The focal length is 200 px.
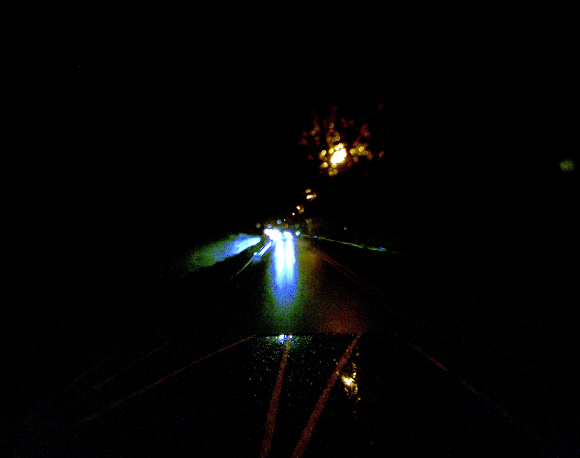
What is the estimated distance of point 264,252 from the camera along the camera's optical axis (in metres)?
15.7

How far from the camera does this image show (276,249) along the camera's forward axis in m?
16.8

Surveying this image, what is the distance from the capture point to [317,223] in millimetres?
42168

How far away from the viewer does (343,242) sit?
67.7 feet

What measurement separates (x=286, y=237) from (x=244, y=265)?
21.9 m

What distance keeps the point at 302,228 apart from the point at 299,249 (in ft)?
193

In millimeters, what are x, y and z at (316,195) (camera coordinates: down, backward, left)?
(-3416, -19297, -2398)

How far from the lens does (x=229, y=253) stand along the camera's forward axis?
1069 cm

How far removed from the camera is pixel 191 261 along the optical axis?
6578mm

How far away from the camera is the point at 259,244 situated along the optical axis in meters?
21.7

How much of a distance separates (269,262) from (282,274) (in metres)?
2.88

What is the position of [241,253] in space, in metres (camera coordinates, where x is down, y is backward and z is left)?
(1.46, -13.10, 3.18)

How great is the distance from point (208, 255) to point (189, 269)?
172cm

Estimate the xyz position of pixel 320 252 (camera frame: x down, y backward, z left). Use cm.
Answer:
(141, -1341, -193)

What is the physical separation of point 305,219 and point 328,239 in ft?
133

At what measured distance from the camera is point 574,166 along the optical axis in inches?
200

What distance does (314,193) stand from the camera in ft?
65.1
